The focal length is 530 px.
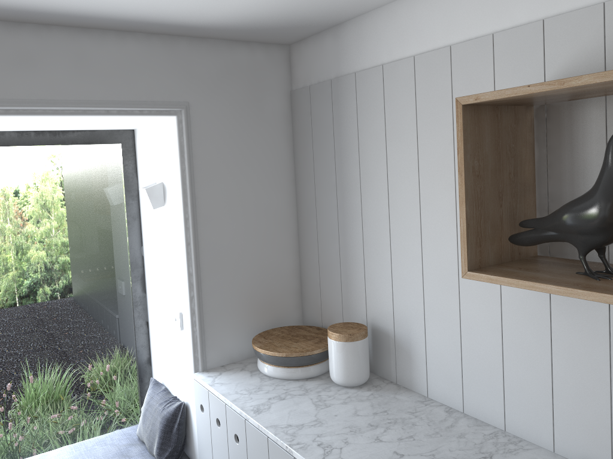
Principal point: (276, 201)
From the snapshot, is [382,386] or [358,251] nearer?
[382,386]

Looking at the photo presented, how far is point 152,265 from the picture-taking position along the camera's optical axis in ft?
8.47

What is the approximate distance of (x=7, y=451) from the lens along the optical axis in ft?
7.87

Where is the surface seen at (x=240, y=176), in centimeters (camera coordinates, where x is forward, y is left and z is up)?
(232, 16, 11)

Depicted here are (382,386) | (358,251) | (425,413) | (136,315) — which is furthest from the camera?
(136,315)

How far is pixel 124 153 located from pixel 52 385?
3.79 feet

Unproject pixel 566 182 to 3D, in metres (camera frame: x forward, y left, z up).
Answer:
(1.39, -0.76, 0.05)

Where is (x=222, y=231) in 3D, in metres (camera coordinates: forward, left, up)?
(2.28, 0.23, -0.13)

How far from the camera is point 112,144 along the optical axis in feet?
8.57

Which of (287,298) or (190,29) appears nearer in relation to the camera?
(190,29)

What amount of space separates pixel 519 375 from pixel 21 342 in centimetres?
207

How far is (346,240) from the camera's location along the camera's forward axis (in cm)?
218

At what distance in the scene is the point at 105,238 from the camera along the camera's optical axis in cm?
261

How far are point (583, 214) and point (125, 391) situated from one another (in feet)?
7.51

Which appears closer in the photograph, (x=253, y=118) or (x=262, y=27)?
(x=262, y=27)

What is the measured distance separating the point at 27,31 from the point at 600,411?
6.94ft

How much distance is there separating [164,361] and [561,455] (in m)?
1.72

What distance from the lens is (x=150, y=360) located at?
273 centimetres

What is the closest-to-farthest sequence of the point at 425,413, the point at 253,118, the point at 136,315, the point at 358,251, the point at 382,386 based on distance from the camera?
the point at 425,413 → the point at 382,386 → the point at 358,251 → the point at 253,118 → the point at 136,315

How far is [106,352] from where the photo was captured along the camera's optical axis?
2622 millimetres

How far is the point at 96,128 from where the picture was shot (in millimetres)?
2468

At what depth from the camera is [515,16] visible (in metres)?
1.48

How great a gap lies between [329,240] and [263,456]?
90 cm
